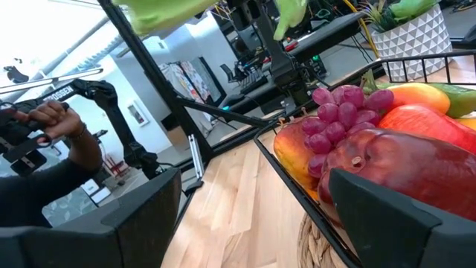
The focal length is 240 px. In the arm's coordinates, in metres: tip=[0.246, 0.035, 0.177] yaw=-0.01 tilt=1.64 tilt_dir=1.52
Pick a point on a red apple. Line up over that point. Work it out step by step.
Red apple: at (416, 160)
Where the gripper would land: below the picture
Offset right in the picture ~ 0.062 m
Offset up in the picture ~ -0.005 m, ignoring height (the point only appears above the landing spot because of the viewpoint)
Picture right, in the arm's axes = (cos(yaw), sin(yaw)) = (cos(-0.01), sin(-0.01)) = (1.000, -0.010)
Picture up, in the arm's axes = (-sin(yaw), cos(yaw)) = (0.010, 1.000)
Move = offset right * picture right + offset up * picture up = 0.062 * (1.000, -0.010) + (-0.005) * (0.010, 1.000) = (0.062, -0.006) m
New position = tip + move = (0.246, 0.035) + (0.062, -0.006) = (0.308, 0.029) m
Distance to move = sqrt(0.062**2 + (-0.006)**2) = 0.062 m
Lined up before moving (within 0.02 m)? 0.062 >= 0.02, so no
